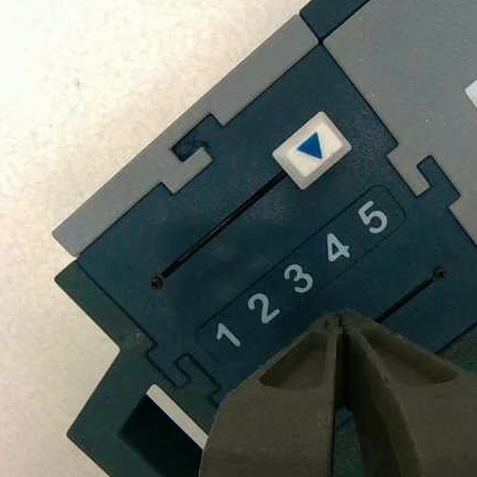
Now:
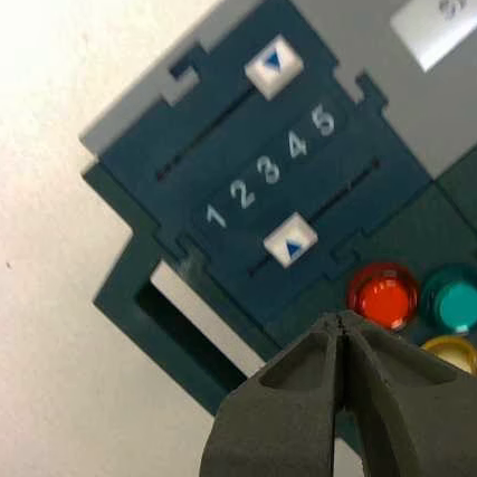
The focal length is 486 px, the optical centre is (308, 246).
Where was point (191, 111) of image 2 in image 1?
[199, 201]
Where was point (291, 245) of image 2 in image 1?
hidden
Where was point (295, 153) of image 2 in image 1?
[334, 257]
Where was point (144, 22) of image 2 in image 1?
[149, 65]
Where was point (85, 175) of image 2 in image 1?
[58, 278]
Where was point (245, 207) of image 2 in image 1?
[266, 322]
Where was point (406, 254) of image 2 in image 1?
hidden
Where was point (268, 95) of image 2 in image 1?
[303, 186]
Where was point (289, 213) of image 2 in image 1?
hidden
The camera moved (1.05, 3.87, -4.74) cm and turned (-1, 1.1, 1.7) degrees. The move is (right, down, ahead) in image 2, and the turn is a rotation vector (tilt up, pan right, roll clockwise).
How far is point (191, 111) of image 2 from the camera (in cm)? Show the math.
Match in image 1: (199, 201)
Lens distortion: small
With the camera's turn undone = (199, 201) rotated by (1, -1.1, -1.7) degrees = (188, 196)
Parallax in y = 196 - 111 = 85 px
Pixels from centre = 196 - 246 = -50 px
Depth = (focal length · move down - pixels from centre · move ahead) / parallax = (486 · 3.87 - (-50) · (-4.74)) / 85 = (1880.82 - 237) / 85 = 1643.82 / 85 = 19.3 cm
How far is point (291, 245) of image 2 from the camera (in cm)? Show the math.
Match in image 1: hidden, so can't triangulate
Estimated depth ≈ 20.4 cm
